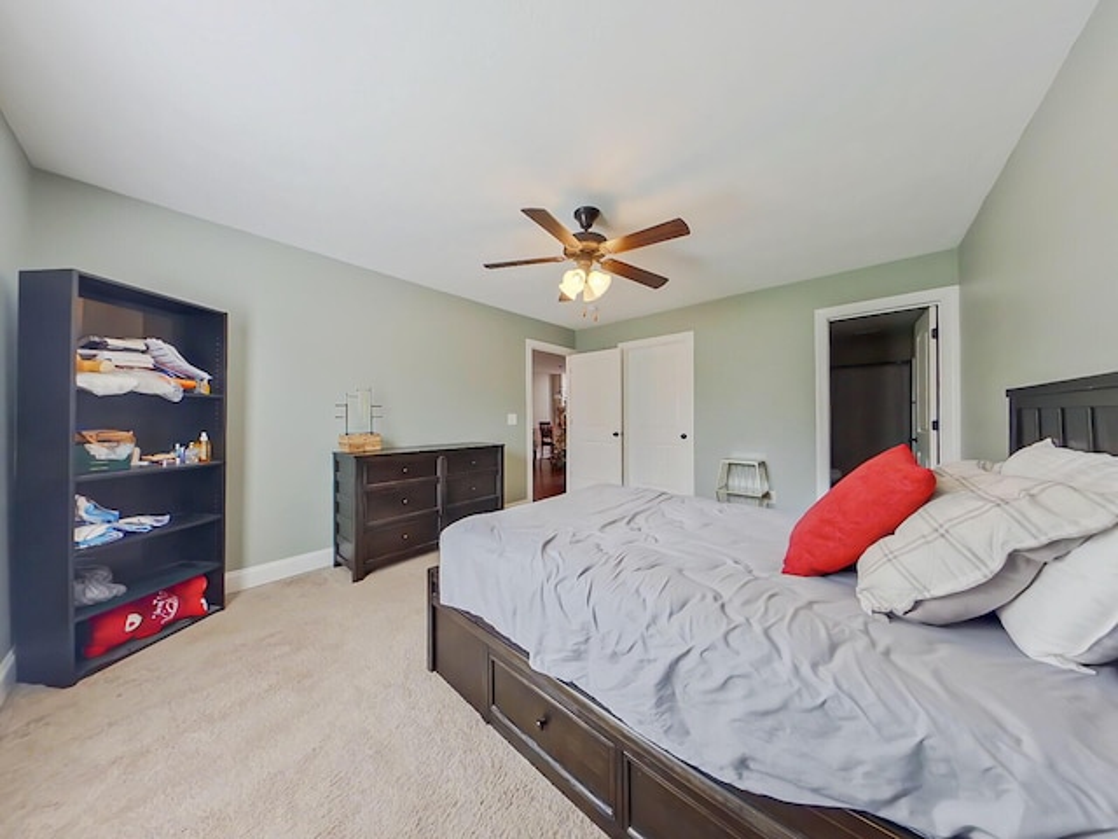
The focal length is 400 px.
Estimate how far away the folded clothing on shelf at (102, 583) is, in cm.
195.5
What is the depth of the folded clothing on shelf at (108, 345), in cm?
193.2
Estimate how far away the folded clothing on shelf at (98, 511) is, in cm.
191.6
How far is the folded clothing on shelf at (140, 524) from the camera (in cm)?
206.2
